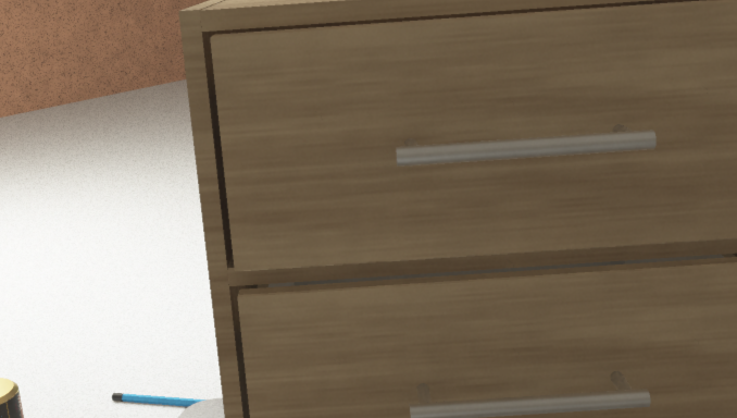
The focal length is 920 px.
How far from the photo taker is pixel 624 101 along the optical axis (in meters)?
0.54

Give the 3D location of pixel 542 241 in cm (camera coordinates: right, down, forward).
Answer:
(10.5, 1.9, 55.9)

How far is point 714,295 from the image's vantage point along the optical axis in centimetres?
57.1

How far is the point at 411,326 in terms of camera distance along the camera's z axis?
57.1cm

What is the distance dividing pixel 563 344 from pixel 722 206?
12.6 cm

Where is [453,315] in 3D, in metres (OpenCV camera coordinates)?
(0.053, 0.066, 0.570)

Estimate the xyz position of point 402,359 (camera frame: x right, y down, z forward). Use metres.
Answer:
(0.021, 0.094, 0.577)

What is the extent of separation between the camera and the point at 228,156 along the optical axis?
540 millimetres

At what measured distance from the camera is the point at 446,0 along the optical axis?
0.53 meters

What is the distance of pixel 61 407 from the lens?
3.665 feet

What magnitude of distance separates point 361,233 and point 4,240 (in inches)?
58.53

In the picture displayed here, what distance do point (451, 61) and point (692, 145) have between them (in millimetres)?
152

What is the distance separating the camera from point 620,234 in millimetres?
559

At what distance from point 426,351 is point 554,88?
179 mm

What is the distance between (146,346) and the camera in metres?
1.28

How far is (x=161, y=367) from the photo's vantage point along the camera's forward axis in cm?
121.3
